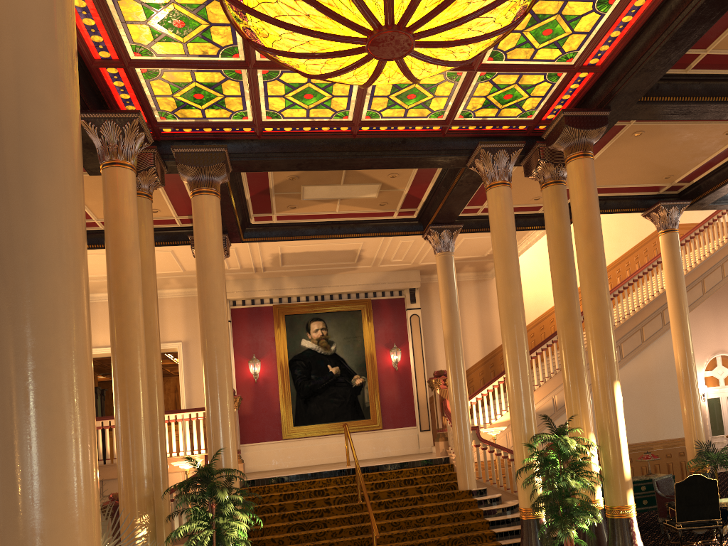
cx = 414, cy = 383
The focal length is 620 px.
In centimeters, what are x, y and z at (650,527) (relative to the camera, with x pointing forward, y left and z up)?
(1082, -419, -252)

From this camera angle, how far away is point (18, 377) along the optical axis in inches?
80.3

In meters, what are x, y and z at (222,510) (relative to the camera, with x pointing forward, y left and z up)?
(6.67, 2.03, -1.37)

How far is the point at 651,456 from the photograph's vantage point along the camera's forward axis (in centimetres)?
1101

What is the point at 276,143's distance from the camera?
27.0 ft

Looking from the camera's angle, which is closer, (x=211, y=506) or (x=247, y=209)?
(x=211, y=506)

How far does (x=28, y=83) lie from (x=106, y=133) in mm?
5307

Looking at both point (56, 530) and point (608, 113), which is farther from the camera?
point (608, 113)

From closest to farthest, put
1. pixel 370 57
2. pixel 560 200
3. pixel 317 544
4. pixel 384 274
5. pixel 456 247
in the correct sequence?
pixel 370 57
pixel 560 200
pixel 317 544
pixel 456 247
pixel 384 274

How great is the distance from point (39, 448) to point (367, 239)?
11742mm

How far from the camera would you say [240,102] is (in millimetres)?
7341

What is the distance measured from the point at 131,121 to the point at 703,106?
276 inches

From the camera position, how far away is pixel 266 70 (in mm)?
6772

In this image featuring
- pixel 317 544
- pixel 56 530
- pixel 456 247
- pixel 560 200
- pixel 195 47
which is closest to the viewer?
pixel 56 530

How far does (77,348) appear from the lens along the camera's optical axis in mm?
2175

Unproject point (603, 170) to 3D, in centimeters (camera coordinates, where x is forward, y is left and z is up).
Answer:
(1060, -323, 365)

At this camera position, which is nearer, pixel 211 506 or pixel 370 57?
pixel 370 57

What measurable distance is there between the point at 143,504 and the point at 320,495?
497 cm

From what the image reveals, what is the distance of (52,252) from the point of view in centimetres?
214

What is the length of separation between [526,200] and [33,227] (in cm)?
1053

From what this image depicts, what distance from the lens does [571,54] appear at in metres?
7.07

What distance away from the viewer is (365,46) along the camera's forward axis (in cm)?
562

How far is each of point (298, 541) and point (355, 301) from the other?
306 inches
